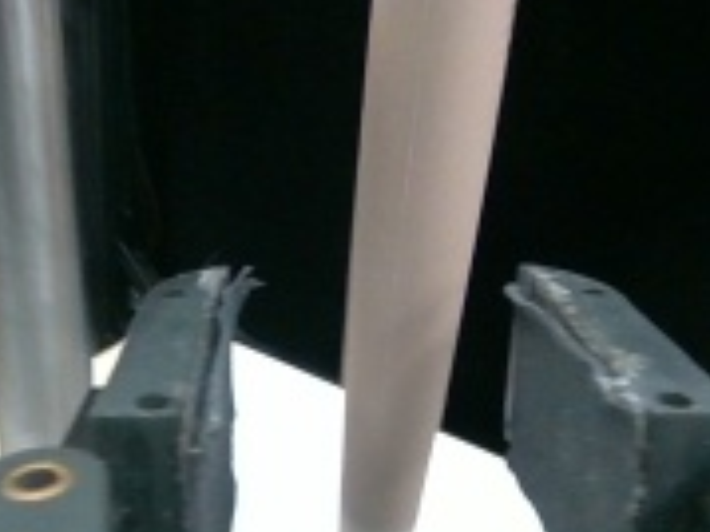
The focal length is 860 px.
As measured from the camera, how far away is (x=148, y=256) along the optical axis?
59.08 inches

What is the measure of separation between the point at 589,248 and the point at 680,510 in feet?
3.645

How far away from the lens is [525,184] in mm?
1168

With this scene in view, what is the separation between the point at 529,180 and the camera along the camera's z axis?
1163 mm

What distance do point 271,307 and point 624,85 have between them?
667 millimetres

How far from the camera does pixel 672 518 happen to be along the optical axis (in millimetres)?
79

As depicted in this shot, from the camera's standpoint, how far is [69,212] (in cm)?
13.2

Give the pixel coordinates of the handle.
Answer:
(434, 196)

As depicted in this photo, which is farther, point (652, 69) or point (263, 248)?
point (263, 248)

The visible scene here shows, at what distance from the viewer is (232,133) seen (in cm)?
135.8

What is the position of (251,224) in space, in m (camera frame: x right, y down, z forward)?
(-0.170, -0.068, 1.402)

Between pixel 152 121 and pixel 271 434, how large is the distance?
96.7 cm

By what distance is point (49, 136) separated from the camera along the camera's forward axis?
0.125m

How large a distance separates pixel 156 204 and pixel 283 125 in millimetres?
309

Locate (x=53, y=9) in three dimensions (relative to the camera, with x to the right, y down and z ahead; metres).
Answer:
(-0.043, -0.036, 0.119)

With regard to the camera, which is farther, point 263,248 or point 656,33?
point 263,248

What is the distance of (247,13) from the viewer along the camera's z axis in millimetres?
1269

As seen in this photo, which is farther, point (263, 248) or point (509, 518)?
point (263, 248)
